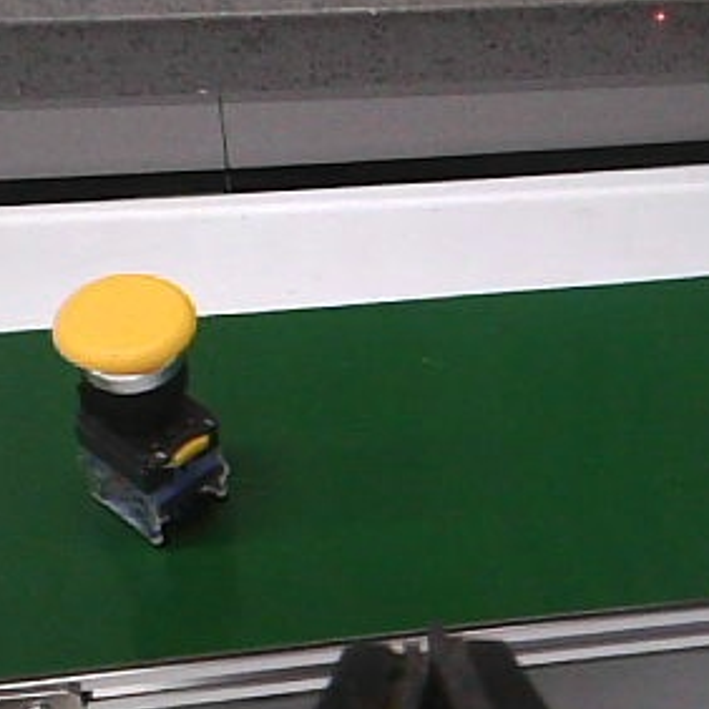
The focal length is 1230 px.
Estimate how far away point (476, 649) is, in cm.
11.7
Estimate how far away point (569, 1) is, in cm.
56.5
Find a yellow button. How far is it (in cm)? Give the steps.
Location: (129, 320)
Opposite edges: (54, 324), (194, 324)
Apparent size = 194 - 54 = 140 px
Real size ≈ 3.6 cm
Depth = focal length · real size / apparent size = 1230 · 3.6 / 140 = 31.6 cm
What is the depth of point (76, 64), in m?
0.558
